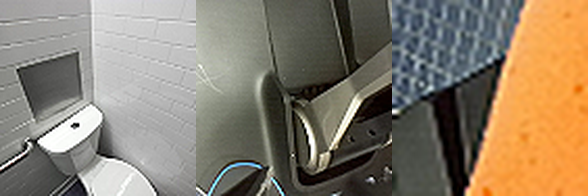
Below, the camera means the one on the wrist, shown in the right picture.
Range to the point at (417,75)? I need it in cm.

102.1 centimeters.

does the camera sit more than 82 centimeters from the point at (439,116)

Nope.

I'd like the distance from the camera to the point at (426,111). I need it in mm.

587 millimeters.

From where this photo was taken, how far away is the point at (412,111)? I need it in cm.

60.3 centimeters.

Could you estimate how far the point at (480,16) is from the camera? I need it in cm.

88.1 centimeters.

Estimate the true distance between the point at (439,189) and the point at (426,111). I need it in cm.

11.0 centimeters.

